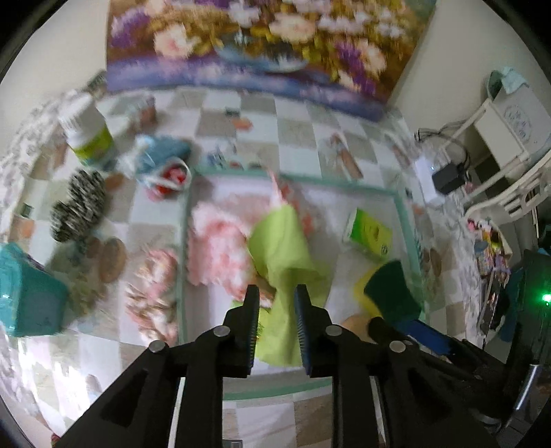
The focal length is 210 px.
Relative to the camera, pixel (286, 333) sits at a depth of 16 cm.
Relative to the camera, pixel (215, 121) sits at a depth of 27 cm.
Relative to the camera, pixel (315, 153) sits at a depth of 30 cm.
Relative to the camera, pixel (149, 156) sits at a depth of 18 cm.
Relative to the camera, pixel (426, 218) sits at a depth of 33 cm.
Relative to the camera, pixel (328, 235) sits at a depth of 25 cm.
